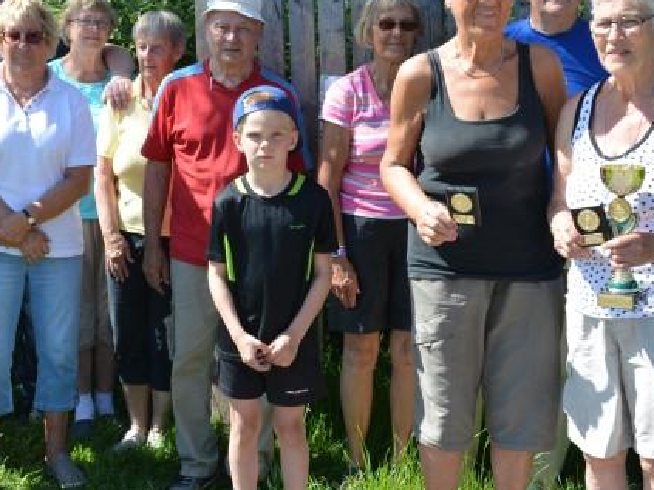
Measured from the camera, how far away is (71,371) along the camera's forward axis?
5.42 metres

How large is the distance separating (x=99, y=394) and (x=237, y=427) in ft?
6.54

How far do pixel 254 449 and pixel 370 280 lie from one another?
0.98 metres

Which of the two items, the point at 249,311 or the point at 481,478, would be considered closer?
the point at 249,311

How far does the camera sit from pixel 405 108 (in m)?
4.32

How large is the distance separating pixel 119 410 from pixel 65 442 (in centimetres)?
100

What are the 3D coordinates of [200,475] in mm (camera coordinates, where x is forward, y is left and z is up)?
(5408, 546, -992)

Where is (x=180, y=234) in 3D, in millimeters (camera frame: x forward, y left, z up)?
(5270, 617, 45)

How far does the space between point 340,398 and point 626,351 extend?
82.5 inches

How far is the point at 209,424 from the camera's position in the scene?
215 inches

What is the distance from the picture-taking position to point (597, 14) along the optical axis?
388 centimetres

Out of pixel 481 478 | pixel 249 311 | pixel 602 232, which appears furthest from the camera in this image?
pixel 481 478

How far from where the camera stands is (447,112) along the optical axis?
4221 mm

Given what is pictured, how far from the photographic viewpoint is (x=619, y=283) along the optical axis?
12.7 feet

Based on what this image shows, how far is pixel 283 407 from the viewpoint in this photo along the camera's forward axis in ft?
15.1

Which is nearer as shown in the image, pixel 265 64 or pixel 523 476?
pixel 523 476

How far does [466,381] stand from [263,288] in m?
0.78

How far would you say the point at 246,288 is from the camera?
454 cm

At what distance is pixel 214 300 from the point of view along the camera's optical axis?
16.0 feet

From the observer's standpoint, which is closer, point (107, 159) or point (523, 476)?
point (523, 476)

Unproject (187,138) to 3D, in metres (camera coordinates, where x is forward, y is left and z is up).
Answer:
(5.22, 0.58, 0.44)

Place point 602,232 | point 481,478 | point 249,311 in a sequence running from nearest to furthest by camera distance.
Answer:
point 602,232 → point 249,311 → point 481,478

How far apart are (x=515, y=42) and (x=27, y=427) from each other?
10.5ft
